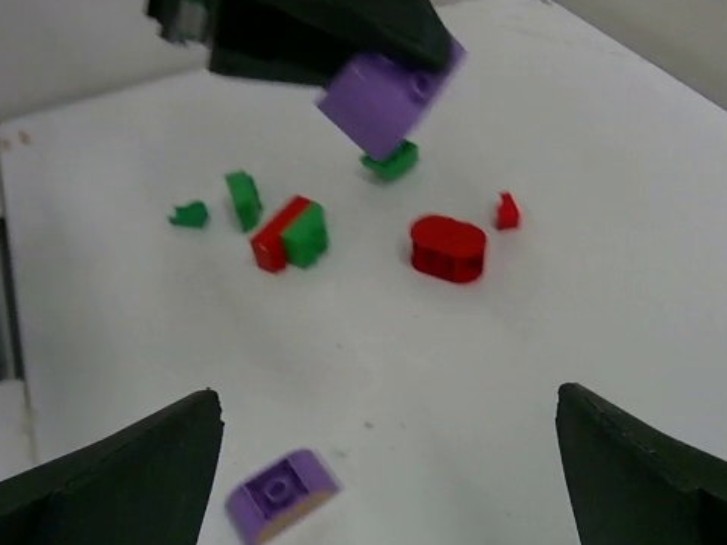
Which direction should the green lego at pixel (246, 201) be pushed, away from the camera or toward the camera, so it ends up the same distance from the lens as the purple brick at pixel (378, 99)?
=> toward the camera
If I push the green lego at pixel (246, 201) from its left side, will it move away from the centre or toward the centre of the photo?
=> toward the centre
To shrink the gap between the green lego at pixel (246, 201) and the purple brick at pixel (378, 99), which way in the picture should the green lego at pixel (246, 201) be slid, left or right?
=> right
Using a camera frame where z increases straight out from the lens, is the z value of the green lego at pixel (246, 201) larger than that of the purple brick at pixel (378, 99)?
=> yes
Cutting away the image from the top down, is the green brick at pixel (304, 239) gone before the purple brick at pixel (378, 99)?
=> no
